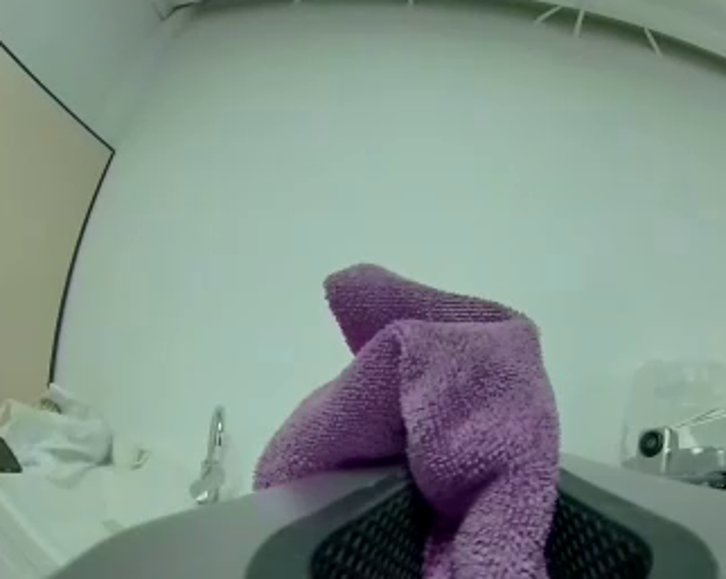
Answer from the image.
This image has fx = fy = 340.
What depth would a depth sensor at the camera report for the purple cloth at <454, 460>?
A. 6.4 centimeters B. 4.2 centimeters
A
What depth would a depth sensor at the camera report for the spot at pixel <663, 368>?
A. 73.1 centimeters B. 35.8 centimeters C. 51.2 centimeters
C
What depth would a depth sensor at the camera report for the spot at pixel <634, 68>?
A. 94.1 centimeters B. 291.2 centimeters C. 512.4 centimeters D. 165.5 centimeters
A
What depth would a depth sensor at the camera report for the spot at pixel <596, 291>?
A. 30.7 centimeters B. 76.3 centimeters C. 48.4 centimeters
B
What depth would a depth sensor at the camera report for the spot at pixel <321, 435>?
A. 4.3 centimeters B. 8.4 centimeters C. 2.3 centimeters D. 1.2 centimeters
B
What depth would a depth sensor at the camera report for the spot at pixel <724, 334>?
A. 61.6 centimeters B. 150.4 centimeters C. 96.2 centimeters D. 235.1 centimeters
A
Does the spot at pixel <465, 66> appear deeper in the image than the spot at pixel <264, 66>?
A. No B. Yes
A
